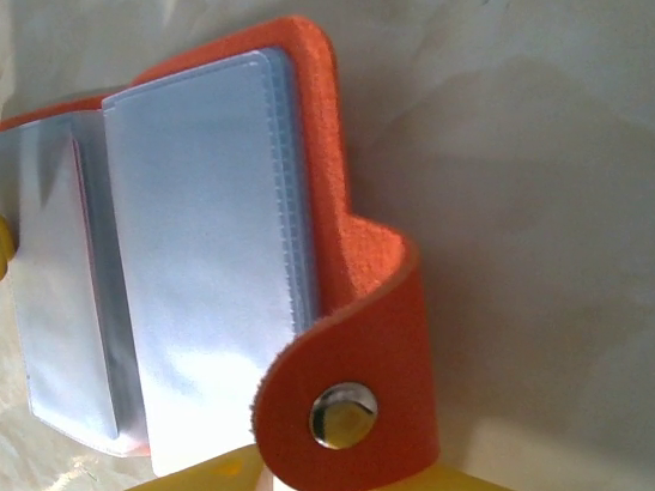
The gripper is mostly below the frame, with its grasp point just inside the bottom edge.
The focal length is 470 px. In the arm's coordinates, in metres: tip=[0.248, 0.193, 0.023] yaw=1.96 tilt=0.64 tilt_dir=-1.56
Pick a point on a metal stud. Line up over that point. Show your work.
Metal stud: pixel (344, 419)
Going straight down, the gripper lands at: (317, 468)
Error right in the picture ≈ 0.018 m
Error up in the picture ≈ 0.025 m
Picture right, in the arm's axes = (cos(yaw), sin(yaw)) = (cos(1.96), sin(1.96)) = (-0.379, 0.925)
Picture up, in the arm's axes = (-sin(yaw), cos(yaw)) = (-0.925, -0.379)
Move = error right · picture right + error up · picture up = 0.018 · (-0.379, 0.925) + 0.025 · (-0.925, -0.379) = (-0.030, 0.007) m
New position = tip + move = (0.248, 0.193) + (-0.030, 0.007) = (0.218, 0.200) m
Length of the move = √((-0.030)² + 0.007²) = 0.031 m
Lined up already (within 0.02 m)? 0.031 ≥ 0.02, so no
